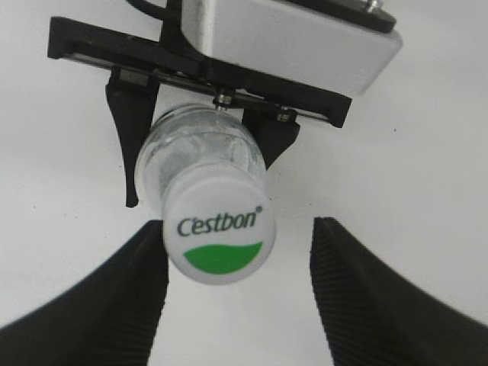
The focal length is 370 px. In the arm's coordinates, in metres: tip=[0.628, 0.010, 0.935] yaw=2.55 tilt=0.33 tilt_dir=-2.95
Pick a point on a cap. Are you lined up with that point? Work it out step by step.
Cap: pixel (219, 237)
Spot straight below the gripper: (242, 247)
Offset right in the image ~ -0.011 m
Offset up in the image ~ 0.011 m
Image right, in the arm's axes = (cos(yaw), sin(yaw)) = (cos(2.55), sin(2.55)) = (-0.830, 0.558)
Image up, in the arm's axes = (-sin(yaw), cos(yaw)) = (-0.558, -0.830)
Move = offset right * image right + offset up * image up = -0.011 * (-0.830, 0.558) + 0.011 * (-0.558, -0.830) = (0.003, -0.015) m
Target = tip + move = (0.628, 0.010) + (0.003, -0.015) = (0.631, -0.005) m
Length of the move = sqrt(0.003**2 + (-0.015)**2) = 0.015 m
Lined up (within 0.02 m)? 0.015 < 0.02, so yes
